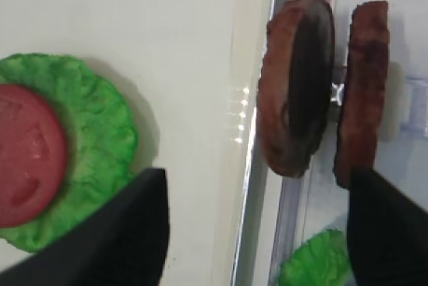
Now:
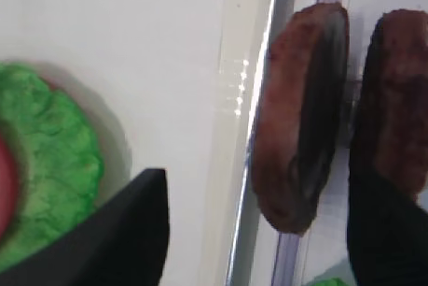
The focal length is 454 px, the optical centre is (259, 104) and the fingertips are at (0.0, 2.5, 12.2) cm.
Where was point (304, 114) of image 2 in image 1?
[292, 73]
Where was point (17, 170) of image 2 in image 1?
[68, 142]
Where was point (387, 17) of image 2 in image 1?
[359, 7]
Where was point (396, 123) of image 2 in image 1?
[359, 75]
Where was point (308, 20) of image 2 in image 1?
[295, 5]
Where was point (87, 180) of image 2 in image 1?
[124, 149]
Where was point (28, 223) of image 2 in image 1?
[76, 186]
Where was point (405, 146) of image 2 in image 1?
[365, 91]
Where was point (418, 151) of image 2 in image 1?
[374, 95]
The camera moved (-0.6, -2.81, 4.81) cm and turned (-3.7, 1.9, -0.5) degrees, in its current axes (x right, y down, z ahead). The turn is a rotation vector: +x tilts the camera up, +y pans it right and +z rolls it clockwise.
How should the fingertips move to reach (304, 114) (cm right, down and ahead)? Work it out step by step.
In image 1: (292, 73)
Lens distortion: small
With the camera's turn undone = (292, 73) rotated by (3.7, -1.9, 0.5) degrees = (277, 44)
Parallax in y = 44 - 114 = -70 px
Pixels from centre = 44 - 104 = -60 px
Depth = (focal length × move down - pixels from centre × move ahead) / parallax = (454 × (-2.81) - (-60) × 4.81) / (-70) = (-1275.74 - (-288.6)) / (-70) = -987.14 / (-70) = 14.1 cm
Right of the camera = (x - centre x) × depth / focal length = (304 - 259) × 14.1 / 454 = 1.4 cm
Down from the camera = (y - centre y) × depth / focal length = (114 - 104) × 14.1 / 454 = 0.3 cm
Offset = (right, down, depth) - fingertips = (1.4, 0.3, 14.1) - (0.0, 2.5, 12.2) = (1.4, -2.2, 1.9) cm
Between the fingers? no
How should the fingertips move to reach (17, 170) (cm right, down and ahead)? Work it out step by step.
In image 1: (68, 142)
Lens distortion: small
With the camera's turn undone = (68, 142) rotated by (3.7, -1.9, 0.5) degrees = (50, 111)
Parallax in y = 111 - 170 = -59 px
Pixels from centre = 111 - 104 = 7 px
Depth = (focal length × move down - pixels from centre × move ahead) / parallax = (454 × (-2.81) - 7 × 4.81) / (-59) = (-1275.74 - 33.67) / (-59) = -1309.41 / (-59) = 22.2 cm
Right of the camera = (x - centre x) × depth / focal length = (17 - 259) × 22.2 / 454 = -11.8 cm
Down from the camera = (y - centre y) × depth / focal length = (170 - 104) × 22.2 / 454 = 3.2 cm
Offset = (right, down, depth) - fingertips = (-11.8, 3.2, 22.2) - (0.0, 2.5, 12.2) = (-11.8, 0.7, 10.0) cm
Between the fingers? no
